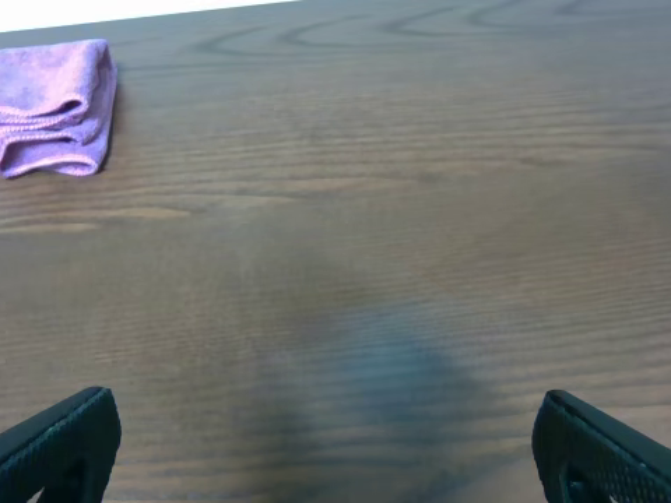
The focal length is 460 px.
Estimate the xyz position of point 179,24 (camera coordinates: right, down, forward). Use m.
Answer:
(-0.178, -0.259, 0.509)

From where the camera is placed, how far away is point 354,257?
0.281 metres

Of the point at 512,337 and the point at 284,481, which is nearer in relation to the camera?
the point at 284,481

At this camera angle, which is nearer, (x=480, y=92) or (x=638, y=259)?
(x=638, y=259)

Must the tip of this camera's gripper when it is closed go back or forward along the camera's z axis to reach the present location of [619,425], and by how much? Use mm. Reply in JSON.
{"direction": "back", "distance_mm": 18}

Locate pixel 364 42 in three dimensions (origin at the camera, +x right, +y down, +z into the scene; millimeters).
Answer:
(29, -215, 466)

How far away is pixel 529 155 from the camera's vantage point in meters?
0.342

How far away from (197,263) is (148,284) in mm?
31

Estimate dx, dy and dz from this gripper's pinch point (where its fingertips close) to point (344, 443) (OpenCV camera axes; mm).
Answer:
(8, 55, 114)

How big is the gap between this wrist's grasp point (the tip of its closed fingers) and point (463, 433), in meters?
0.142

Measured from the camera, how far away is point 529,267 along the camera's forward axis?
274 millimetres

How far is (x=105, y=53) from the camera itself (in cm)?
40.7

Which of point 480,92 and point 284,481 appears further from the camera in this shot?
point 480,92

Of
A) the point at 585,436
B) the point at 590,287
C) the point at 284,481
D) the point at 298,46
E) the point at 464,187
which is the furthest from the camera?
the point at 298,46

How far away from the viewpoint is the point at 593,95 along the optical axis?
394 mm

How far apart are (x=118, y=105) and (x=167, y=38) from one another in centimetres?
13.2

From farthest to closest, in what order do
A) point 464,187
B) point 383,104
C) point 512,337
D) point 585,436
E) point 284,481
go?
point 383,104 > point 464,187 > point 512,337 > point 284,481 > point 585,436

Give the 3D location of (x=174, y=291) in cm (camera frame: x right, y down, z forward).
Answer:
(-9.6, 2.4, 26.6)

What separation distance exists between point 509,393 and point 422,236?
108mm

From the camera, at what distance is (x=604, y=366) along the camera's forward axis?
0.232 metres

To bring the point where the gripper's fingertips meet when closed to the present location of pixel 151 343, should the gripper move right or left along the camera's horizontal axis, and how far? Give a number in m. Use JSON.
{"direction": "left", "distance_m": 0.097}

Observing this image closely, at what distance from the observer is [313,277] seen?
0.892 ft

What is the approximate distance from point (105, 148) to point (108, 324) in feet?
0.532

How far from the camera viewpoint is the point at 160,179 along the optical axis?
0.334 meters

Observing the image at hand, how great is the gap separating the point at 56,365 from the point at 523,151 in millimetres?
339

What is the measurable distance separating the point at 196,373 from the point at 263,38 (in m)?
0.381

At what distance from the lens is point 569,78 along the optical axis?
0.412 metres
